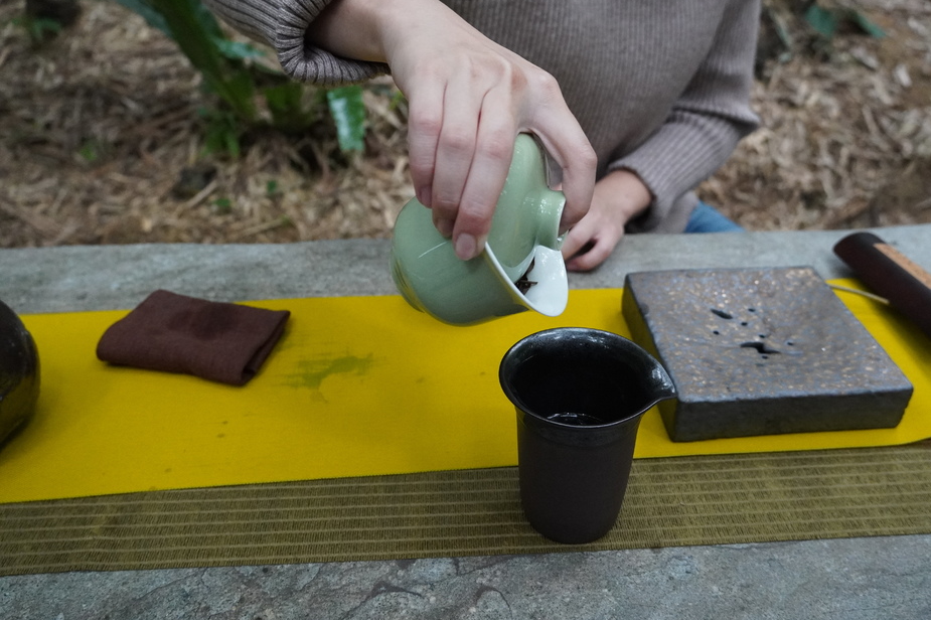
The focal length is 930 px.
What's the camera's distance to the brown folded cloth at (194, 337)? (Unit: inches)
23.9 inches
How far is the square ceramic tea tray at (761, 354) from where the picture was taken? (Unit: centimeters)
59.2 centimeters
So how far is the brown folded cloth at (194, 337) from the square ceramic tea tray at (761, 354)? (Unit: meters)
0.367 meters
